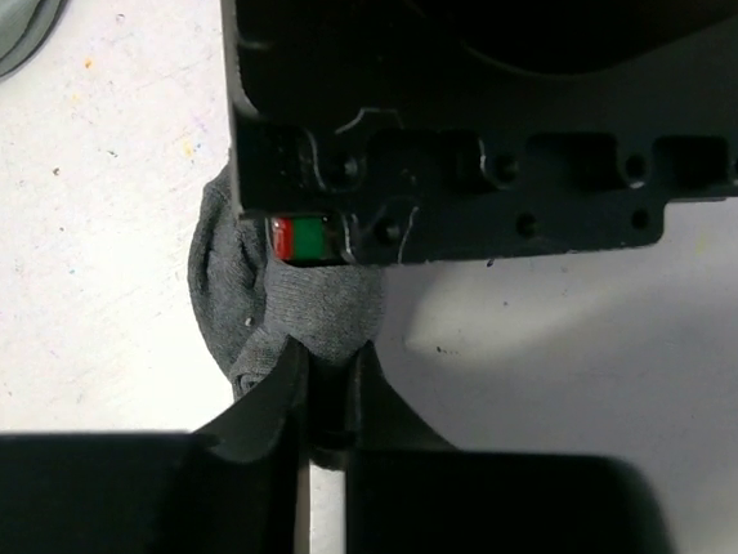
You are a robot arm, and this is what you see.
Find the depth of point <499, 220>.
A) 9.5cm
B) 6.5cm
B
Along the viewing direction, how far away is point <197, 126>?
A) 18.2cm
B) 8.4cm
A
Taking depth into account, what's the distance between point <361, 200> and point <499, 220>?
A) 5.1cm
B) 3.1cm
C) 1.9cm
C
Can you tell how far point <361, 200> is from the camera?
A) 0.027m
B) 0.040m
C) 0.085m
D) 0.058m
D
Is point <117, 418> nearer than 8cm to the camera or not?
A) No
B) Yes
A
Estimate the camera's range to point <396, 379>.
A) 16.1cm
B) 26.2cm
A
